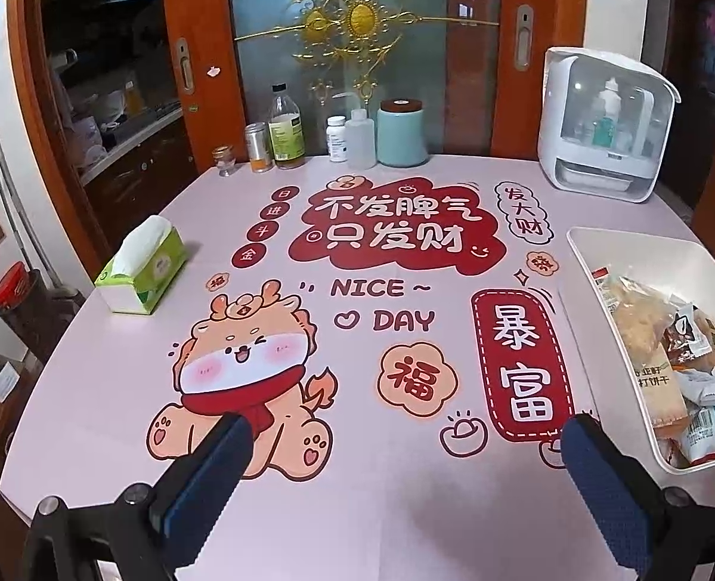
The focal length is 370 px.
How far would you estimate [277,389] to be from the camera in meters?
0.37

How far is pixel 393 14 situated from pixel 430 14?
8.0cm

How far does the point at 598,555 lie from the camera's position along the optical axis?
0.641 ft

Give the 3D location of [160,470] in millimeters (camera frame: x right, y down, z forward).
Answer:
(-208, 177, 302)

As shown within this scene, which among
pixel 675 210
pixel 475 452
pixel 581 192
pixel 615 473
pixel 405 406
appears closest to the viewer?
pixel 615 473

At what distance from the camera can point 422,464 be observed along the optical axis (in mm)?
292

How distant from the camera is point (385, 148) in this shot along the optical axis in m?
0.74

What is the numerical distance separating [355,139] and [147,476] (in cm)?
69.6

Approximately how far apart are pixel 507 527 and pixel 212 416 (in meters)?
0.30

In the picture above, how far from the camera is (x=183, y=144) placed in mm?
1793

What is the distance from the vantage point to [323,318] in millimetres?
439

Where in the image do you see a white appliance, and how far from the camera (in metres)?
[608, 123], 0.543 metres

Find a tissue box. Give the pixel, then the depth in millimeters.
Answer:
[143,272], 458 millimeters

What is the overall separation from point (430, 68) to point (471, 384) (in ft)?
2.32

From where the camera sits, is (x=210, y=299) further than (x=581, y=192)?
No

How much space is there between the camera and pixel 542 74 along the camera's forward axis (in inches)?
25.24

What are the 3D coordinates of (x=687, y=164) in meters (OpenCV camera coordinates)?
(2.663, -1.121, 1.970)

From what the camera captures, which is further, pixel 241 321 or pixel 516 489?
pixel 241 321

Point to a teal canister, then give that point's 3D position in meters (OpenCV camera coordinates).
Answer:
(402, 132), at (0.086, -0.325, 0.702)

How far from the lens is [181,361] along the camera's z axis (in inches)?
16.10
